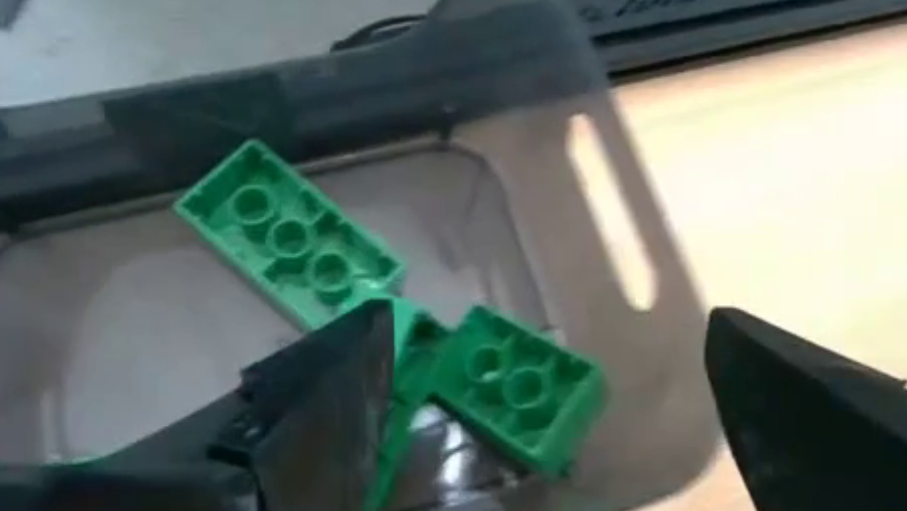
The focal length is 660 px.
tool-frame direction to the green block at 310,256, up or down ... down
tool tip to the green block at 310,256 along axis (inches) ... 3.6
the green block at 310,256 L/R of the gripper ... left
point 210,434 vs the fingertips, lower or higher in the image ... lower
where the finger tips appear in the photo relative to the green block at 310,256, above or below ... below
